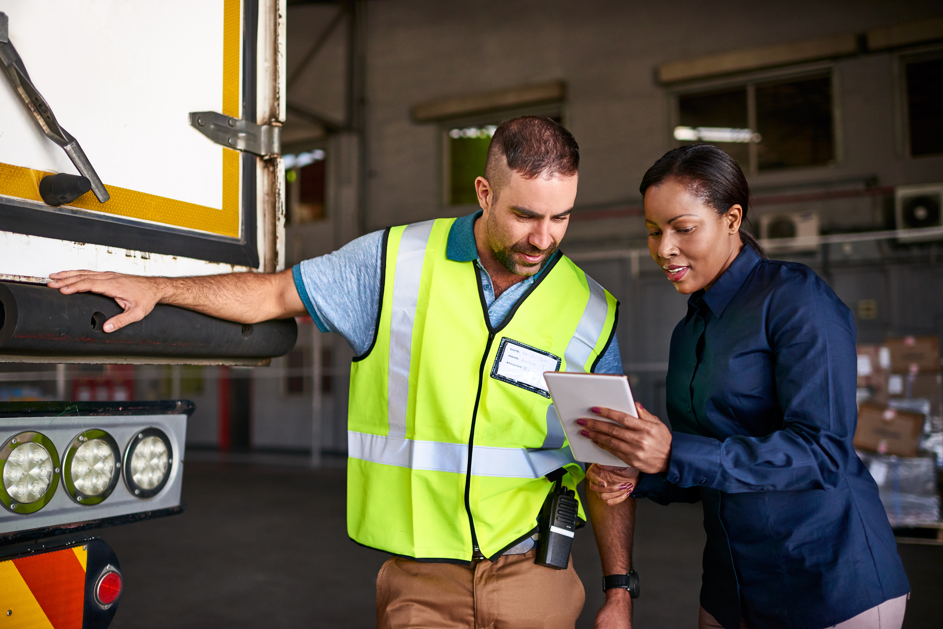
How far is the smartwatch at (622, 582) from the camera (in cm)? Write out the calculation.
Endpoints: (602, 584), (640, 584)
Actual size ≈ 6.7 cm
Size in the image = 640 − 602 = 38 px
Focal length ≈ 920 px
Depth = focal length × actual size ÷ size in the image = 920 × 6.7 ÷ 38 = 162.2 cm
